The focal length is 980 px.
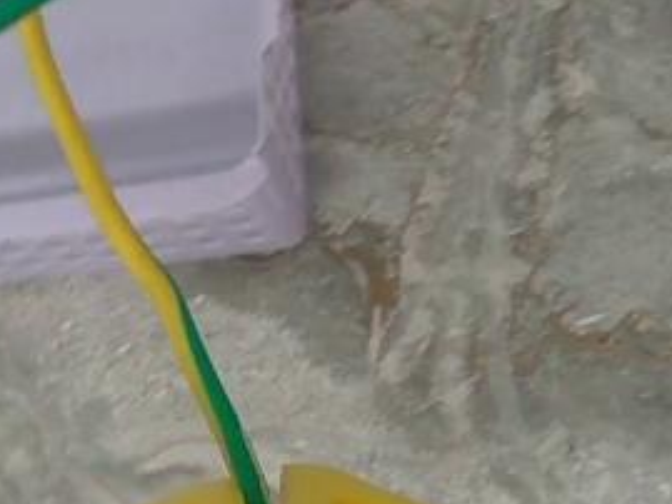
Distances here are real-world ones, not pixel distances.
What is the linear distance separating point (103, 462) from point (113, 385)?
0.080ft

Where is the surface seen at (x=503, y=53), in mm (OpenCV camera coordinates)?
(56, -68, 333)

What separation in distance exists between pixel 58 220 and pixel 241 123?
10.5 centimetres

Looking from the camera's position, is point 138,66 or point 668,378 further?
point 138,66

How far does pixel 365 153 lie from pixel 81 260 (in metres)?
0.101

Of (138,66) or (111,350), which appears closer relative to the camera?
(111,350)

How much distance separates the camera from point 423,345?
1.007 feet

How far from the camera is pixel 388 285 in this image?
1.032 feet

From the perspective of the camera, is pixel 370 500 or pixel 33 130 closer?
pixel 370 500

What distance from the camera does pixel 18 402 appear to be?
0.323 m

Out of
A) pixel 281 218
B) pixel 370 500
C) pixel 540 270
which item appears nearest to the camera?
pixel 370 500

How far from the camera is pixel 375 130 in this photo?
33.2 centimetres

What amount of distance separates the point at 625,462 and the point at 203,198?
142 mm

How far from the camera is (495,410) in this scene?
29.8 cm

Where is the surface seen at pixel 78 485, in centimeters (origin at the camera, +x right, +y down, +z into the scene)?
(-8.2, 7.4, 31.1)

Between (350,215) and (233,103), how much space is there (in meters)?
0.060

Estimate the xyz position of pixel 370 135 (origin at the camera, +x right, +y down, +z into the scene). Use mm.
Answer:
(11, -40, 331)

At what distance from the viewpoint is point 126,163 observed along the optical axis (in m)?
0.341

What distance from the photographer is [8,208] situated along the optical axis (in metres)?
0.252

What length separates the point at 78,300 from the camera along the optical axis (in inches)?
13.02

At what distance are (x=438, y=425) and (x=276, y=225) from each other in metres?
0.076

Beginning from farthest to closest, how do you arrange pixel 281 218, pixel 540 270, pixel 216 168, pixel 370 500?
pixel 216 168 > pixel 540 270 > pixel 281 218 > pixel 370 500

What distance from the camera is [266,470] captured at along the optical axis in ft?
0.995
